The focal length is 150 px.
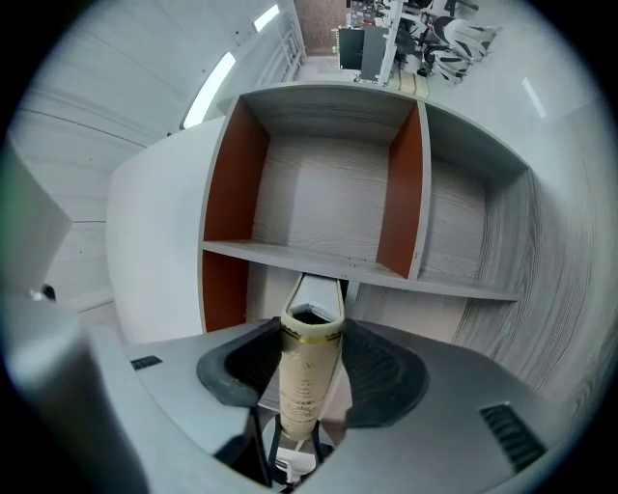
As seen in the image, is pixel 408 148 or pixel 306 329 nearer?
pixel 306 329

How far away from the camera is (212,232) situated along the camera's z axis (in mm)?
203

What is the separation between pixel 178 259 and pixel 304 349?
468mm

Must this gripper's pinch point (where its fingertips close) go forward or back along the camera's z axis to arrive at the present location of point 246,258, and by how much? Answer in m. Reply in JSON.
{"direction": "forward", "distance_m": 0.066}

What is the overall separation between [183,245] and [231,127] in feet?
1.112

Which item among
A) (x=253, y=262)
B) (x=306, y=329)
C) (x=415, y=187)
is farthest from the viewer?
(x=253, y=262)

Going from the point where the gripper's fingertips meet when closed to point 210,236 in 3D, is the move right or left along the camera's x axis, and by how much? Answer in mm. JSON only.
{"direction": "left", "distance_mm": 145}

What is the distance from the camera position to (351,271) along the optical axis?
6.16 inches

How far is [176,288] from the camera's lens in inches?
14.24

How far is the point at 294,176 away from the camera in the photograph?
283 mm

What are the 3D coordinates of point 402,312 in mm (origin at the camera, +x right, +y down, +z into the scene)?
(206, 139, 274)

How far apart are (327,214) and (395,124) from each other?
208 mm

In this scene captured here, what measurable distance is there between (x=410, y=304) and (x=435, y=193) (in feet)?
0.816

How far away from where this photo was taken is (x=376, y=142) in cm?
24.0

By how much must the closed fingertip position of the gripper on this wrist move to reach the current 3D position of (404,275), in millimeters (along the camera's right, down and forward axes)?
(123, -21, 50)

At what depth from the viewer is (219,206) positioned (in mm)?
207

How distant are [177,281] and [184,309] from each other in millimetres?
93

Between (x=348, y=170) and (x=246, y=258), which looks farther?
(x=348, y=170)

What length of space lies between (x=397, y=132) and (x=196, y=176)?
0.487 m

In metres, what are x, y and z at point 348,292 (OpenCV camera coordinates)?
(0.043, 0.048, 0.152)

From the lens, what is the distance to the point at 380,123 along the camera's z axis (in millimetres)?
188

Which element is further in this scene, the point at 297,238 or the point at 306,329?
the point at 297,238

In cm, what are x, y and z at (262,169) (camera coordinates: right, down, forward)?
(-10.2, -17.6, 28.9)

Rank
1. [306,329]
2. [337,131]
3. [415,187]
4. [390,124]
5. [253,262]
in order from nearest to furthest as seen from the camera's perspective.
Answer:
[306,329]
[415,187]
[390,124]
[337,131]
[253,262]

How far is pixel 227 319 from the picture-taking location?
27.2 cm

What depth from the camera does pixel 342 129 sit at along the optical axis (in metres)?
0.229

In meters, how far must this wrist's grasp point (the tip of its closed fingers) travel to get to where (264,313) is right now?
0.257
